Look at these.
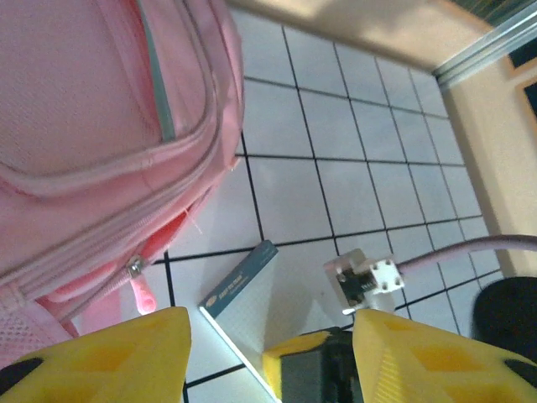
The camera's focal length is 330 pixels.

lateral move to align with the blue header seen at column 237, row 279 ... 2.9 centimetres to the left.
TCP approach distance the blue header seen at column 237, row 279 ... 17.0 centimetres.
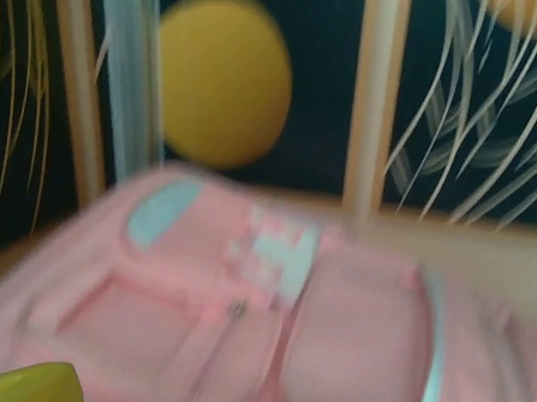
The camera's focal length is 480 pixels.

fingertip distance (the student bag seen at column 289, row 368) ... 21.7 centimetres.
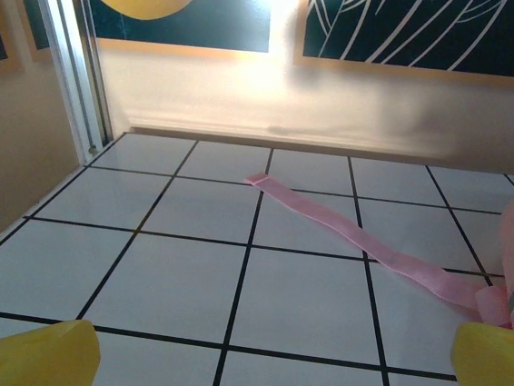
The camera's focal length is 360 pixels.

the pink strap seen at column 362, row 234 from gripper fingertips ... 25.2 centimetres.
